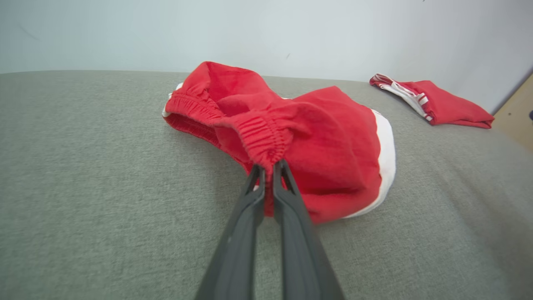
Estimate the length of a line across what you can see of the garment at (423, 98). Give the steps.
True size ≈ 22.5 cm
Edges: (375, 74), (477, 126)
Size in the image = √((477 - 375)² + (126 - 74)²) = 114 px
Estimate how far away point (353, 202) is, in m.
0.13
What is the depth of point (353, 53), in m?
0.58
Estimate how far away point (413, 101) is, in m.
0.36
